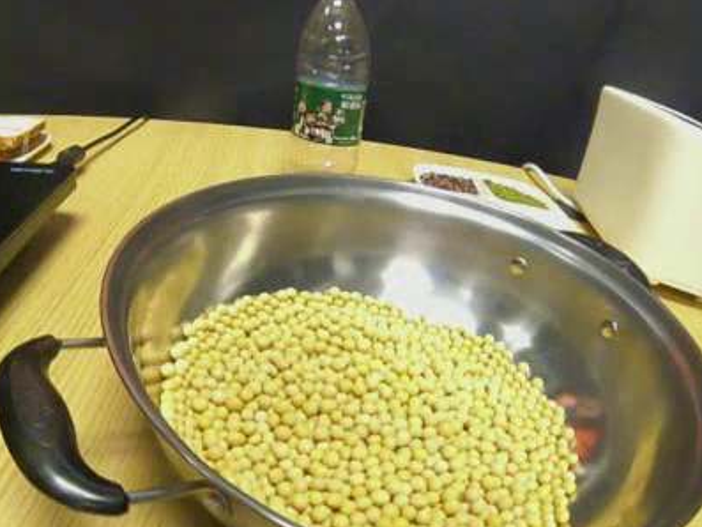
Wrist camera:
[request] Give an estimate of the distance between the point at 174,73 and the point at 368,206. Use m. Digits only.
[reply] 0.478
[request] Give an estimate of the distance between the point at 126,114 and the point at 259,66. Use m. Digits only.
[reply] 0.200
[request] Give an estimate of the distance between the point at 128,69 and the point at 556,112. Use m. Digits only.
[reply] 0.611
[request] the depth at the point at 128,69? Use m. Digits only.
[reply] 0.677
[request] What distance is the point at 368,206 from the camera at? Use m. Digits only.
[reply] 0.353
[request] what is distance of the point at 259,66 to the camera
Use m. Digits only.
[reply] 0.702
